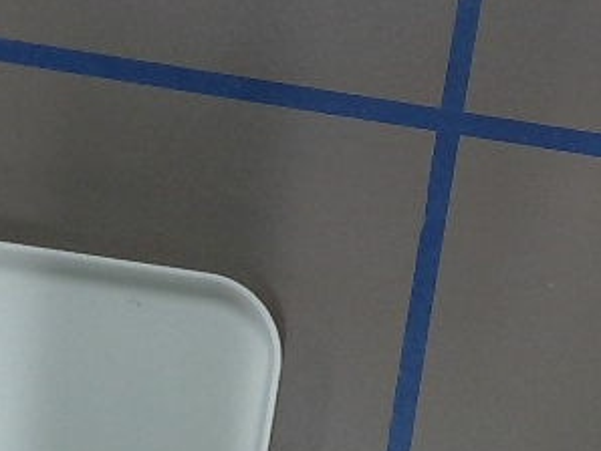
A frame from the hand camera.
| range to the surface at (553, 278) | 39.8 cm |
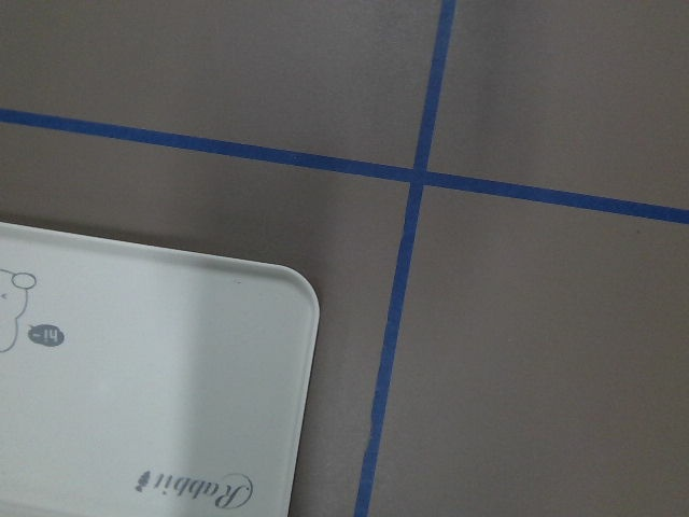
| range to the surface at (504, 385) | 37.8 cm |
